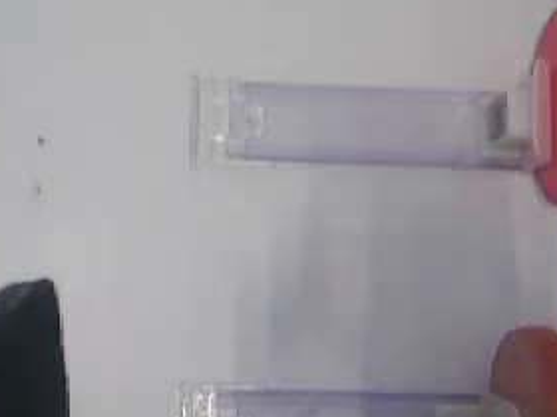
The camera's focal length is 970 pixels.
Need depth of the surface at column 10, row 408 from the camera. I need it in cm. Maybe 10.5 centimetres.
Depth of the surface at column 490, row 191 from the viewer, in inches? 16.7 inches from the camera.
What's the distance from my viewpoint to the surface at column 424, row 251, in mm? Maybe 422 millimetres.
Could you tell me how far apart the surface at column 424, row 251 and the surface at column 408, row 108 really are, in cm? They're about 6.3 centimetres apart.
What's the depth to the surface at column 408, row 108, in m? Roughly 0.424 metres from the viewpoint.
